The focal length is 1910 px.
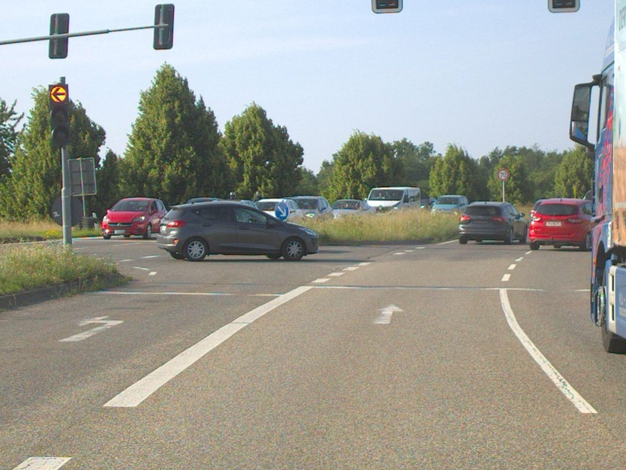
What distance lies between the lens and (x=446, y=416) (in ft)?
45.5

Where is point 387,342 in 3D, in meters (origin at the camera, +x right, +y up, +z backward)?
(0.82, -1.17, -20.98)

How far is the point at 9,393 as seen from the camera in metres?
15.2

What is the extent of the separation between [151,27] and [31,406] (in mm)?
46235

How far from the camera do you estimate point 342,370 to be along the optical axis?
57.5 feet

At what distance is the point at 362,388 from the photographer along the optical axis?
15836 millimetres

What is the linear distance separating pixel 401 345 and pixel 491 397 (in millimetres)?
5259

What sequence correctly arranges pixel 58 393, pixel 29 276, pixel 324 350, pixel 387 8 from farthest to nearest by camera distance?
pixel 387 8 → pixel 29 276 → pixel 324 350 → pixel 58 393

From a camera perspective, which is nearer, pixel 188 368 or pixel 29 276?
pixel 188 368

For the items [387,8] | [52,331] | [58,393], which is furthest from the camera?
[387,8]

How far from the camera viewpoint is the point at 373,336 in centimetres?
2190

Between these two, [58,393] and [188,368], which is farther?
[188,368]

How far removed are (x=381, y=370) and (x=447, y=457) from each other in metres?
5.83

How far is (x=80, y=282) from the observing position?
31303mm

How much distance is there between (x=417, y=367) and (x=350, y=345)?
2.54 m

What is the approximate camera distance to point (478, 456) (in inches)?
456

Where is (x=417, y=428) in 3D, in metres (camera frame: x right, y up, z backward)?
(0.71, -1.30, -12.96)

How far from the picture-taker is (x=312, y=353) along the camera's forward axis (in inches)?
761

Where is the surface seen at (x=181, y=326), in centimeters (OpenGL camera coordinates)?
(-161, -110, -2331)

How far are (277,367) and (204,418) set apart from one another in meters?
4.34

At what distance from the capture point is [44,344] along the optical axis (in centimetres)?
2031

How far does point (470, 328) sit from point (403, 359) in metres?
4.67

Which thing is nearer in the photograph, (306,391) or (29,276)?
(306,391)
